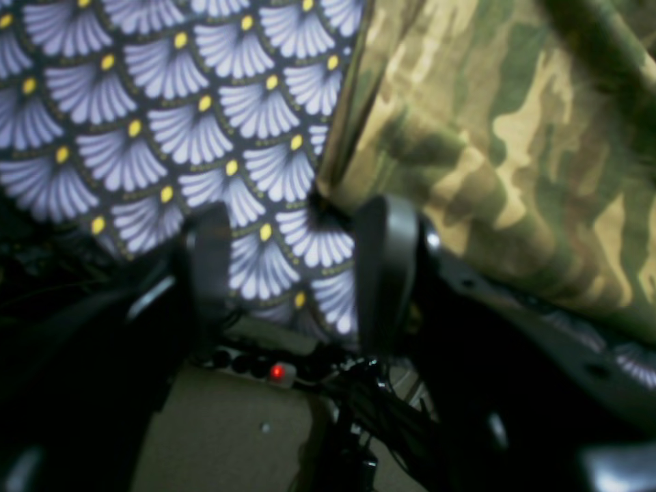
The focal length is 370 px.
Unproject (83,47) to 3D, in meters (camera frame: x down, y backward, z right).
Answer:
(-0.076, -0.134, -0.094)

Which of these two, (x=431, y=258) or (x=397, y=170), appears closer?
(x=431, y=258)

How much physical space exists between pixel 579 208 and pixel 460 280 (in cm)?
12.4

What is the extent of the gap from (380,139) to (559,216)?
0.293 feet

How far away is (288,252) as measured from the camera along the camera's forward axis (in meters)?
0.144

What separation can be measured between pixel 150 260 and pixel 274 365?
2.468ft

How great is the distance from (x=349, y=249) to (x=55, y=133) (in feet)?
0.389

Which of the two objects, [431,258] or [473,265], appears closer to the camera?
[431,258]

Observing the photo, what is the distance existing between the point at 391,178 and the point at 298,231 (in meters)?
0.041

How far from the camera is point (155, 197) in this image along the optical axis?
134mm

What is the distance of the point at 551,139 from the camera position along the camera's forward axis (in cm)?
17.5

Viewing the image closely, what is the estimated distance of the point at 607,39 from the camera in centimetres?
17.6

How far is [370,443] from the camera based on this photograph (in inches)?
34.08

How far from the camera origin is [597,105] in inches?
7.12

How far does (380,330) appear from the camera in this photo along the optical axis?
0.094 metres

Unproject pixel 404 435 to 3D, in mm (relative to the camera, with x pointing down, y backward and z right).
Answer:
(287, -567, 114)

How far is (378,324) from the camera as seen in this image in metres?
0.094

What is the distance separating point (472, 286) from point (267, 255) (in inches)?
3.19

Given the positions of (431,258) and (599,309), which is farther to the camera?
(599,309)

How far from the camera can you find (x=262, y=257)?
141 mm

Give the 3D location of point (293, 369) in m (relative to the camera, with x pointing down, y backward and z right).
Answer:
(0.269, -0.801, -0.077)
